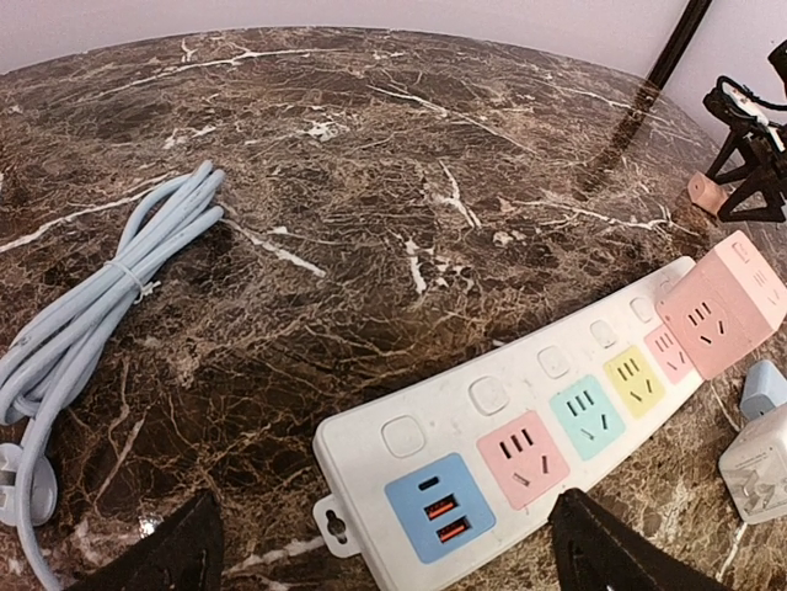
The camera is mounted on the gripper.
Give the power strip's location relative to the fingertip point as (x, y, z) in millimetres; axes follow the camera with x forward, y left, z up.
(58, -21, -12)
Using a camera-centered coordinate system with x forward, y left, z up, where is the pink plug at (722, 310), in millimetres?
(180, -186, -8)
